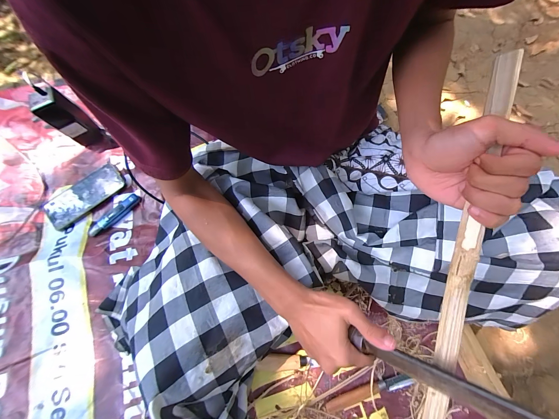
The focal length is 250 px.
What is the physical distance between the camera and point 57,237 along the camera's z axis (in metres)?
0.543

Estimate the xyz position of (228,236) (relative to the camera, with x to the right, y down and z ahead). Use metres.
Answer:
(-0.068, 0.036, 0.333)

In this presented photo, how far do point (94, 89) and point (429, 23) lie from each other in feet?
1.328

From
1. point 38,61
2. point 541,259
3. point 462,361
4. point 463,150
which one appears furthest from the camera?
point 38,61

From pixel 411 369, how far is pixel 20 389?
2.074 ft

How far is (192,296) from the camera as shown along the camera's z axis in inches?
13.25

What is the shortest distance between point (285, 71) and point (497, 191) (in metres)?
0.224

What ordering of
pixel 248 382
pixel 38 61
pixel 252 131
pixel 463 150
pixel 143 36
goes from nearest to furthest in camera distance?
pixel 143 36 < pixel 463 150 < pixel 252 131 < pixel 248 382 < pixel 38 61

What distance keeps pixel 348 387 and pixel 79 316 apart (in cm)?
51.4

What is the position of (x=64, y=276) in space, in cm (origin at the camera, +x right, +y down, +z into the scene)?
(-42.9, 13.3, 49.8)

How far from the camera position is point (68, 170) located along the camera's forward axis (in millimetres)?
607

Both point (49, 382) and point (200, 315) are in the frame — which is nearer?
point (200, 315)

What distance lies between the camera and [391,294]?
0.422m

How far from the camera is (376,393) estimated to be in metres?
0.427

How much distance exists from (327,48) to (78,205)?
24.14 inches

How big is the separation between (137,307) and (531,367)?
121.0 centimetres

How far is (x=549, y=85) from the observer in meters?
1.337

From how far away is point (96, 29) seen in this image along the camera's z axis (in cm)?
16.8

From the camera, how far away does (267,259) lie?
1.100 feet

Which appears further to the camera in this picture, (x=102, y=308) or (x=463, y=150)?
(x=102, y=308)

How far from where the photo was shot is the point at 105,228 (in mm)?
537

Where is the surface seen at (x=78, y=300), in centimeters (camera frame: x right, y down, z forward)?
(-38.4, 17.5, 47.8)
